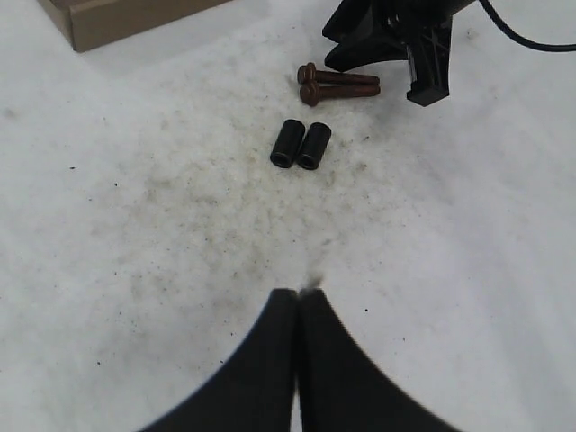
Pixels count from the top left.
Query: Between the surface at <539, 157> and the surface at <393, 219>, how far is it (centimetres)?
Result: roughly 17.6 centimetres
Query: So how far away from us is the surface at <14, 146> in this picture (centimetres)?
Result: roughly 27.8 centimetres
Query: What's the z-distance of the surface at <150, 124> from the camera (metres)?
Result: roughly 0.311 metres
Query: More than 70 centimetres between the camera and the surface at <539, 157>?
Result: no
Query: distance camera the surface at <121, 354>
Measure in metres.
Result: roughly 0.249 metres
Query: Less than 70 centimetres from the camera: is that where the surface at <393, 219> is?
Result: yes
